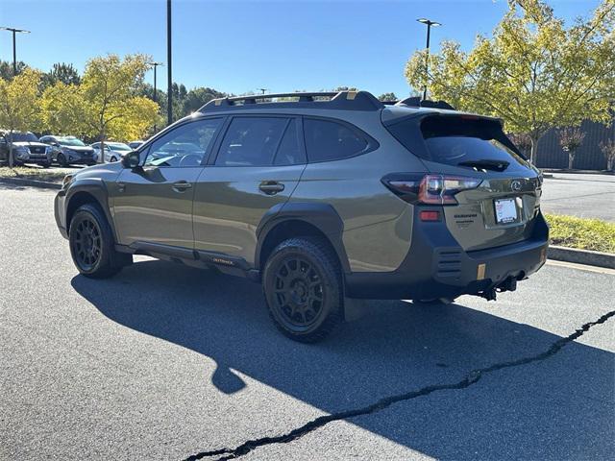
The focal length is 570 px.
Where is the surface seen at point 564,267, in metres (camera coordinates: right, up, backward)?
(3.17, -0.46, -7.02)

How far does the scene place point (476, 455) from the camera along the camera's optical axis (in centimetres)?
278

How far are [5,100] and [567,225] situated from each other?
743 inches

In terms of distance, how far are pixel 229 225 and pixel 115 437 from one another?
2.12m

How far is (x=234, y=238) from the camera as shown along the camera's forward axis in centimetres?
464

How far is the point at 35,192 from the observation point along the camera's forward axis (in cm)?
1529

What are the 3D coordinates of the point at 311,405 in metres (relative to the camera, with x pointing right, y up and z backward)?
(0.02, -1.01, -3.29)

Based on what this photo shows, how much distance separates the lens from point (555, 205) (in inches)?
547

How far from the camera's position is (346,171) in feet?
13.1

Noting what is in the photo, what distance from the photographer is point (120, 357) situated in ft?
12.8

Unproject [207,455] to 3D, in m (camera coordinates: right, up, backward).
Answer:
(-0.48, -1.08, -2.74)

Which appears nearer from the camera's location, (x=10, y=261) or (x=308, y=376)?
(x=308, y=376)

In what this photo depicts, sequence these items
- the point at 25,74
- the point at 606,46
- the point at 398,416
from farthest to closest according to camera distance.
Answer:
the point at 25,74 > the point at 606,46 > the point at 398,416

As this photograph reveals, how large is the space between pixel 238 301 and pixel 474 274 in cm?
245

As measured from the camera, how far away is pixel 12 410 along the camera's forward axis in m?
3.12

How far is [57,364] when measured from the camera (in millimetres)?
3750

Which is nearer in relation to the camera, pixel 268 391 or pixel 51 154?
pixel 268 391

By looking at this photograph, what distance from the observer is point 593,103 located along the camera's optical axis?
10.0 metres

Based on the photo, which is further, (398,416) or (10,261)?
(10,261)

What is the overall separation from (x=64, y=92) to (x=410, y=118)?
17902 mm

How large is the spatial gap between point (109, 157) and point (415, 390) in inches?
1091

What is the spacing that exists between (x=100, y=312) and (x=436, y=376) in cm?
288

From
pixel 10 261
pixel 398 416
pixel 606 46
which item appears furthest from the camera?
pixel 606 46
